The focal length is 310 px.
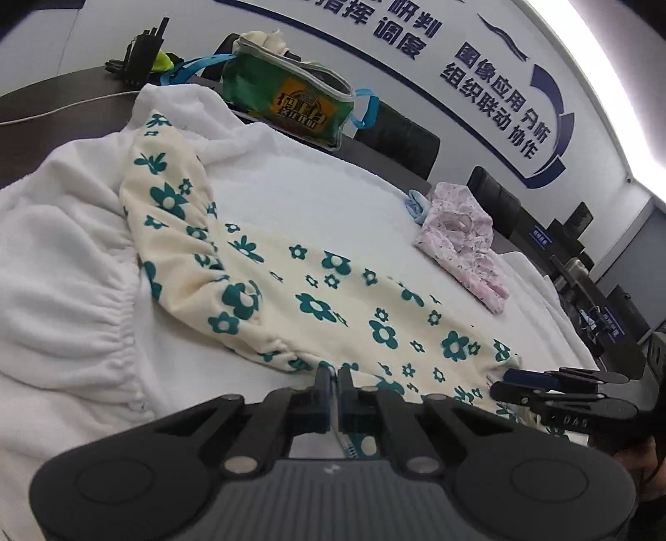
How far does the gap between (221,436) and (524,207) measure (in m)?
3.82

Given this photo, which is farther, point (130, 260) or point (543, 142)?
point (543, 142)

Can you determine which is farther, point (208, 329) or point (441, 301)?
point (441, 301)

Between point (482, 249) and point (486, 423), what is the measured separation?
1.663 feet

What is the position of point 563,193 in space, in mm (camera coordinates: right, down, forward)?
(2791, -1308, 2832)

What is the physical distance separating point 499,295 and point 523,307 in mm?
157

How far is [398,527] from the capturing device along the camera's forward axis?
4.2 cm

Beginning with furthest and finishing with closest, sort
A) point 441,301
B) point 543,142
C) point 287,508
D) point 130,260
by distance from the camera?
point 543,142, point 441,301, point 130,260, point 287,508

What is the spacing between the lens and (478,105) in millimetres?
2193

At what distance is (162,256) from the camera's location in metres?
0.15

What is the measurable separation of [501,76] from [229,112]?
2.93 meters

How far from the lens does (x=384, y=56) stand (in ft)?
6.22

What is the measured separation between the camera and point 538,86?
6.511 feet

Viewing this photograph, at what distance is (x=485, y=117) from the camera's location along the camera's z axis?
227.2cm

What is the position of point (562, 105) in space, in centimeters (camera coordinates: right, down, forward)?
(242.2, -207.0, 208.3)

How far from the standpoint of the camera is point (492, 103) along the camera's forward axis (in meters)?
2.17

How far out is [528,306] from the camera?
1.834 ft

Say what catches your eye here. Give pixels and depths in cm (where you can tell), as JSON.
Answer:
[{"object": "green bag", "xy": [286, 104], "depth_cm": 52.2}, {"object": "folded pink floral garment", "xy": [461, 246], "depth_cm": 46.6}, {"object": "white towel-covered table", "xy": [63, 259]}]
